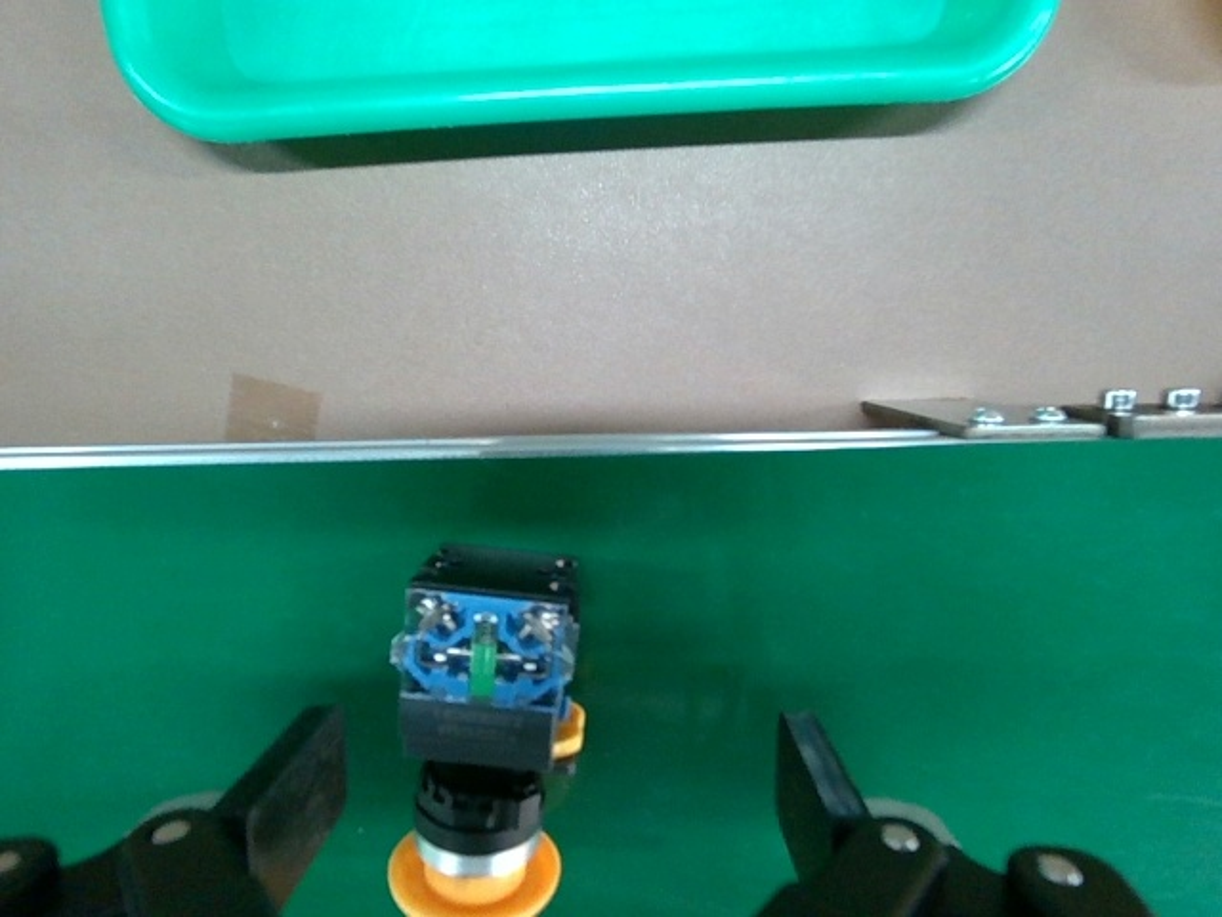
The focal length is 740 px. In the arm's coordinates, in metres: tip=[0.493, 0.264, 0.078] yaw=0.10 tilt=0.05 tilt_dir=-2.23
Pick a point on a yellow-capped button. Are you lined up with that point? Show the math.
Yellow-capped button: pixel (487, 734)
Going straight down, the gripper lands at: (567, 730)
Gap right in the picture ≈ -0.014 m
Gap up in the picture ≈ 0.008 m
Picture right, in the arm's axes = (cos(yaw), sin(yaw)) = (cos(0.10), sin(0.10)) = (0.995, 0.100)
Picture up, in the arm's axes = (-sin(yaw), cos(yaw)) = (-0.100, 0.995)
Move = gap right · picture right + gap up · picture up = -0.014 · (0.995, 0.100) + 0.008 · (-0.100, 0.995) = (-0.015, 0.007) m
Goal = tip + move = (0.493, 0.264) + (-0.015, 0.007) = (0.478, 0.271) m
Length of the move = √((-0.015)² + 0.007²) = 0.017 m
Lined up (within 0.02 m)? 0.017 < 0.02, so yes
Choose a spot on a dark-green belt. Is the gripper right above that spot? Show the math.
Dark-green belt: pixel (955, 633)
Going straight down, the gripper lands at: (567, 730)
Gap right in the picture ≈ 0.091 m
Gap up in the picture ≈ 0.016 m
Picture right, in the arm's axes = (cos(yaw), sin(yaw)) = (cos(0.10), sin(0.10)) = (0.995, 0.100)
Picture up, in the arm's axes = (-sin(yaw), cos(yaw)) = (-0.100, 0.995)
Move = gap right · picture right + gap up · picture up = 0.091 · (0.995, 0.100) + 0.016 · (-0.100, 0.995) = (0.089, 0.025) m
Goal = tip + move = (0.493, 0.264) + (0.089, 0.025) = (0.582, 0.289) m
Length of the move = √(0.089² + 0.025²) = 0.092 m
Lined up (within 0.02 m)? 0.092 ≥ 0.02, so no
